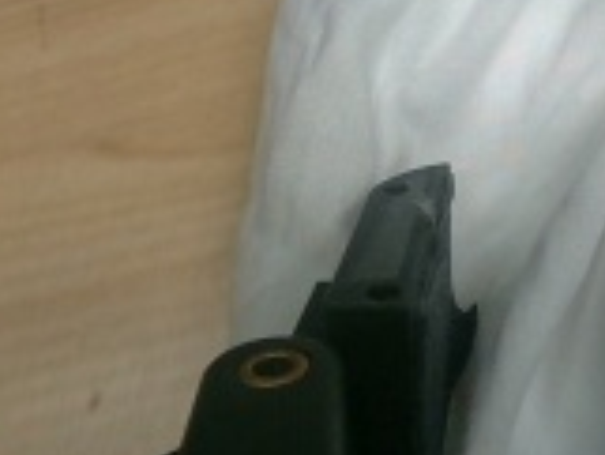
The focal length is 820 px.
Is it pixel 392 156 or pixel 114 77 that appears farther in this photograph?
pixel 114 77

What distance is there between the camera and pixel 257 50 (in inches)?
5.36

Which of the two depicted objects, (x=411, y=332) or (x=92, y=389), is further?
(x=92, y=389)

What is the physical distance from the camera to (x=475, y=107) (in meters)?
0.106

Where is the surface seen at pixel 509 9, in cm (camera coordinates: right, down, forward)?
(3.0, -3.2, 11.5)

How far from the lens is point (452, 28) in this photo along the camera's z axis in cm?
11.5

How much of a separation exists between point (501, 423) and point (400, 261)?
0.022m

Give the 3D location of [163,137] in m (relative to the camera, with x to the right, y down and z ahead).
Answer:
(-0.021, -0.014, 0.134)

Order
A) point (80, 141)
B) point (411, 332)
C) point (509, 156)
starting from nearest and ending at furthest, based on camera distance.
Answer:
point (411, 332), point (509, 156), point (80, 141)

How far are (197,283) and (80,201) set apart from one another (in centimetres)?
2.6

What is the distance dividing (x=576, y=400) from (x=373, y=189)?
34 millimetres

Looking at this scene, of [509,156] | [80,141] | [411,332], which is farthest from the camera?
[80,141]

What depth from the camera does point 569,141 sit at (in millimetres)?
100

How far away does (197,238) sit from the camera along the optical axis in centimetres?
12.1

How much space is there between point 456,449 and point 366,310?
0.022 metres

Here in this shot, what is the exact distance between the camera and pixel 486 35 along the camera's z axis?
4.45 inches

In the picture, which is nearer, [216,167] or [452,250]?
[452,250]

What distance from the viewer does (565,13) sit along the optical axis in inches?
4.42

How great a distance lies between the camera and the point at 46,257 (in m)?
0.127

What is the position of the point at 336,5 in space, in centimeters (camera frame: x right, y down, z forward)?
(0.5, -3.2, 12.0)

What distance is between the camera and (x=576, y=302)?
0.089 m

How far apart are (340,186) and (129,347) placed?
0.038m
